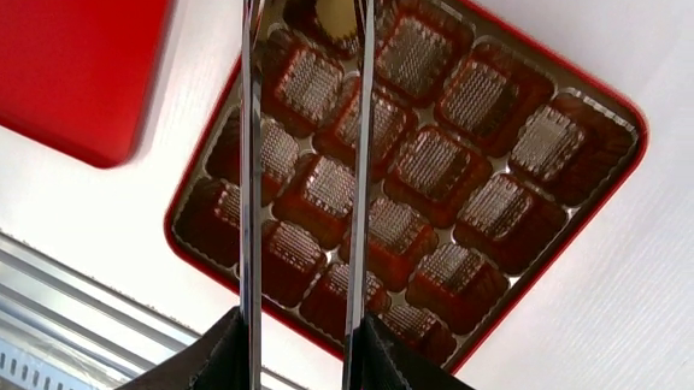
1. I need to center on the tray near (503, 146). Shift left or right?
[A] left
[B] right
B
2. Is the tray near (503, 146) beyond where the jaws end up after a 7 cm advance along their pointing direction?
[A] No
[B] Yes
B
